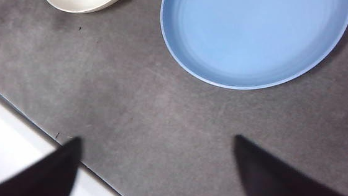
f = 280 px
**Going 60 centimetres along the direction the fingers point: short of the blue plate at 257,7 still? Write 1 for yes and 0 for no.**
0

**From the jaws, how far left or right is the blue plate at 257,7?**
Right by 11.5 centimetres.

